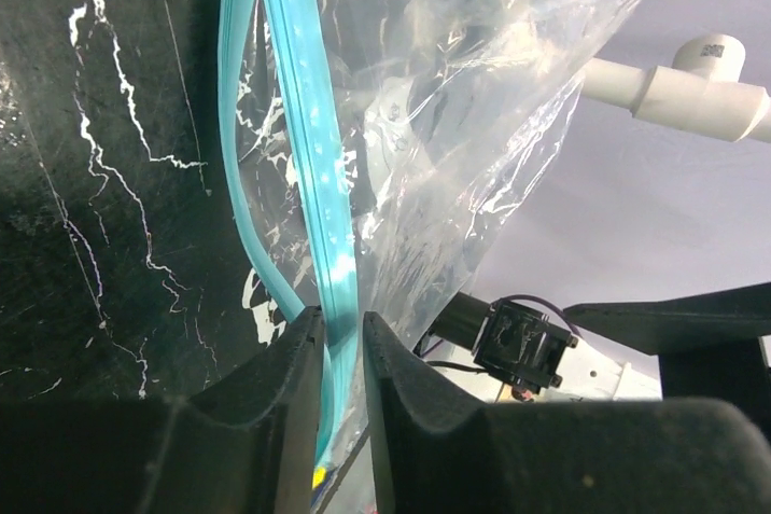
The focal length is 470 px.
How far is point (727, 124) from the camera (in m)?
0.280
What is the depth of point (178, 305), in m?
0.148
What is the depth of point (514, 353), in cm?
49.8
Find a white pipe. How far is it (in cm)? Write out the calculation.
Pixel: (687, 96)
Edge pixels: (693, 131), (716, 35)
Size in the image = sqrt((716 - 693)^2 + (131 - 35)^2) = 99 px
Physical size ≈ 6.2 cm
Depth = focal length * physical size / size in the image = 470 * 6.2 / 99 = 29.4 cm
